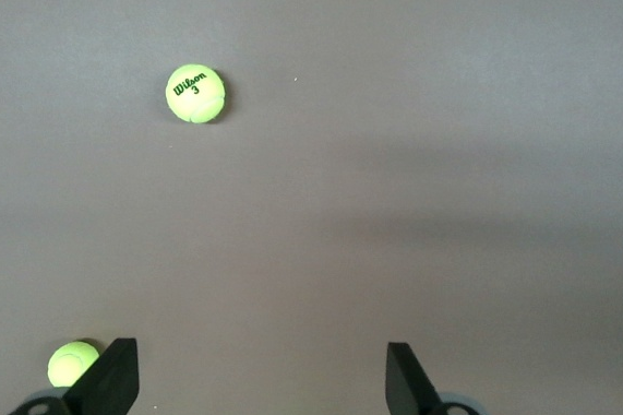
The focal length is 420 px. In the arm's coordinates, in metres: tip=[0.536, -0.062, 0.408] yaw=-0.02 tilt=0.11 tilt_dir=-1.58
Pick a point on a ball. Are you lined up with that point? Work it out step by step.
Ball: at (194, 92)
Spot straight below the gripper: (281, 190)
Error right in the image ≈ -0.095 m
Error up in the image ≈ 0.126 m
Image right, in the arm's axes = (cos(yaw), sin(yaw)) = (cos(-0.02), sin(-0.02)) = (1.000, -0.020)
Image up, in the arm's axes = (-sin(yaw), cos(yaw)) = (0.020, 1.000)
Move = error right · image right + error up · image up = -0.095 · (1.000, -0.020) + 0.126 · (0.020, 1.000) = (-0.092, 0.128) m
Target = tip + move = (0.536, -0.062) + (-0.092, 0.128) = (0.444, 0.066) m
Length of the move = √((-0.092)² + 0.128²) = 0.158 m
Lined up (within 0.02 m)? 0.158 ≥ 0.02, so no
